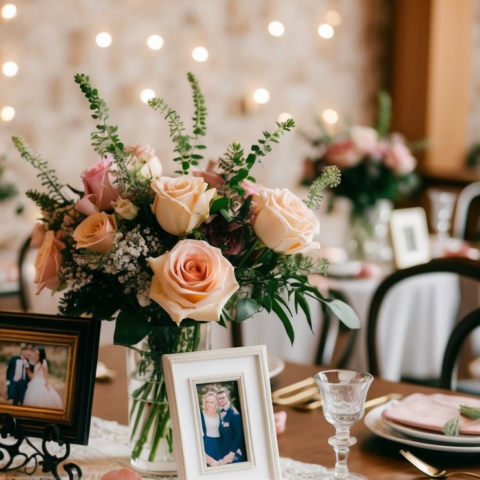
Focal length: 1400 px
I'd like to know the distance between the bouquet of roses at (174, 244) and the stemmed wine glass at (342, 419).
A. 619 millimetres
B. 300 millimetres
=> B. 300 millimetres
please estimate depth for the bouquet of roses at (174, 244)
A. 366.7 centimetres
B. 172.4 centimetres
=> B. 172.4 centimetres
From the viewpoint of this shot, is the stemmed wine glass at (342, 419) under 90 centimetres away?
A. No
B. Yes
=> A. No
